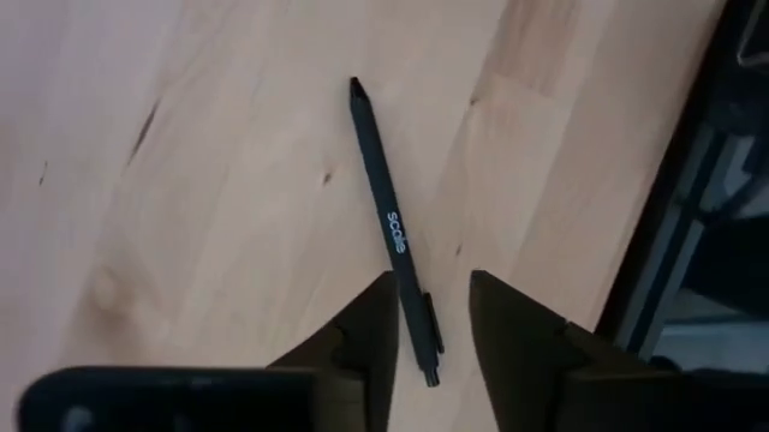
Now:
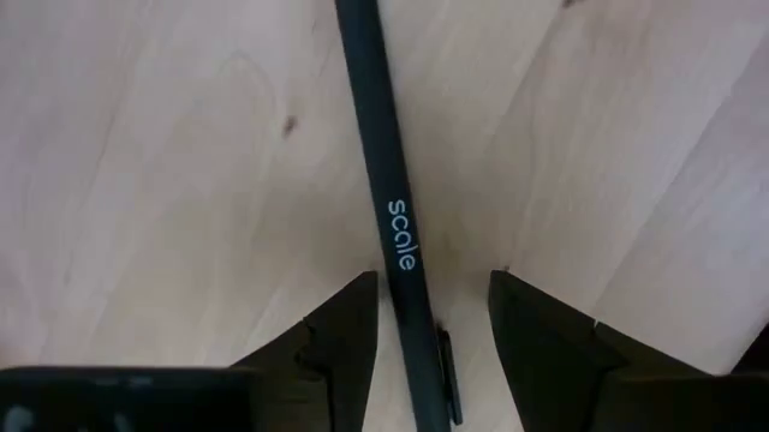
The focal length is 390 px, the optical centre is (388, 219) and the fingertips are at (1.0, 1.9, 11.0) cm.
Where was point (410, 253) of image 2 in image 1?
[402, 242]
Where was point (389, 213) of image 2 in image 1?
[388, 219]
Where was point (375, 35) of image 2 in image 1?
[373, 127]
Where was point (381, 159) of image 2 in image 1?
[381, 191]
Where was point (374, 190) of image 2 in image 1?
[378, 207]
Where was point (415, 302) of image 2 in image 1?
[407, 272]
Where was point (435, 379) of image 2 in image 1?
[425, 326]
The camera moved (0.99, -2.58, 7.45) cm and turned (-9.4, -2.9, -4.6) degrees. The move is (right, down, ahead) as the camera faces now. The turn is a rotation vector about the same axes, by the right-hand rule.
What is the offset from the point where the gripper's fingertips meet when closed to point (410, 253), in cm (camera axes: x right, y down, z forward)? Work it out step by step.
Match in image 1: (402, 242)
Lens distortion: small
Corrected for the turn = (402, 242) rotated by (9.4, 2.9, 4.6) degrees = (423, 180)
Disparity in y = 180 - 253 = -73 px
Pixels from centre = 180 - 219 = -39 px
Depth = (focal length * move down - pixels from centre * move ahead) / disparity = (390 * (-2.58) - (-39) * 7.45) / (-73) = (-1006.2 - (-290.55)) / (-73) = -715.65 / (-73) = 9.8 cm
Right of the camera = (x - centre x) * depth / focal length = (410 - 388) * 9.8 / 390 = 0.6 cm
Down from the camera = (y - centre y) * depth / focal length = (253 - 219) * 9.8 / 390 = 0.9 cm
From the fingertips = (right, down, depth) - fingertips = (0.6, 0.9, 9.8) - (1.0, 1.9, 11.0) = (-0.4, -1.0, -1.2) cm
Between the fingers? maybe
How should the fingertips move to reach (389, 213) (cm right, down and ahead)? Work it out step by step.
Match in image 1: (388, 219)
Lens distortion: small
Corrected for the turn = (388, 219) rotated by (9.4, 2.9, 4.6) degrees = (411, 155)
Disparity in y = 155 - 213 = -58 px
Pixels from centre = 155 - 219 = -64 px
Depth = (focal length * move down - pixels from centre * move ahead) / disparity = (390 * (-2.58) - (-64) * 7.45) / (-58) = (-1006.2 - (-476.8)) / (-58) = -529.4 / (-58) = 9.1 cm
Right of the camera = (x - centre x) * depth / focal length = (389 - 388) * 9.1 / 390 = 0.0 cm
Down from the camera = (y - centre y) * depth / focal length = (213 - 219) * 9.1 / 390 = -0.1 cm
From the fingertips = (right, down, depth) - fingertips = (0.0, -0.1, 9.1) - (1.0, 1.9, 11.0) = (-1.0, -2.0, -1.9) cm
Between the fingers? no
